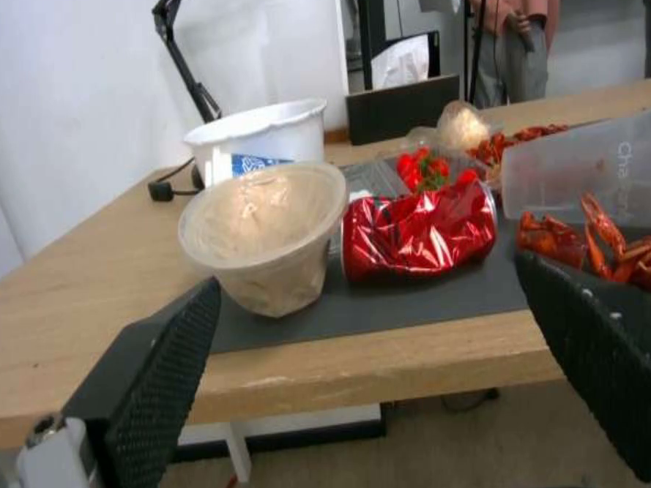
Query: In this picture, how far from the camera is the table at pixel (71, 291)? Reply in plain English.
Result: From the lens, the table at pixel (71, 291) is about 0.419 m away.
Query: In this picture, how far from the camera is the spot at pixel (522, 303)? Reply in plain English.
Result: From the lens, the spot at pixel (522, 303) is about 0.256 m away.
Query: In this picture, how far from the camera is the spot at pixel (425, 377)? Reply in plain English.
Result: From the lens, the spot at pixel (425, 377) is about 0.231 m away.
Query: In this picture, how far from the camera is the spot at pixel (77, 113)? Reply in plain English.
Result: From the lens, the spot at pixel (77, 113) is about 0.852 m away.
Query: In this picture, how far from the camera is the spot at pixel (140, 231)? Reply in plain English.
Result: From the lens, the spot at pixel (140, 231) is about 0.546 m away.
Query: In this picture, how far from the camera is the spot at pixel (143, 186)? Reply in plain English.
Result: From the lens, the spot at pixel (143, 186) is about 0.783 m away.
